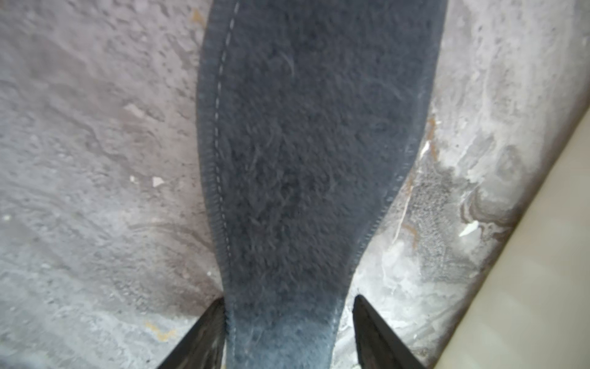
Relative to the surface at (106, 137), how far back does the surface at (468, 338) sit?
The surface at (468, 338) is farther by 2.8 inches.

Relative to the surface at (526, 57), how far back does the surface at (525, 193) sit?
The surface at (525, 193) is farther by 1.1 inches.

What's the depth to the surface at (44, 252)?
Somewhere near 2.8 inches.

So how far away from us is the surface at (53, 240) in this picture?
2.8 inches from the camera.

How far do you reckon the surface at (526, 57) is from the surface at (468, 338)?
Just about 6.0 inches.

Can you tell how far the surface at (125, 164) is from the camera?
2.7 inches, roughly.

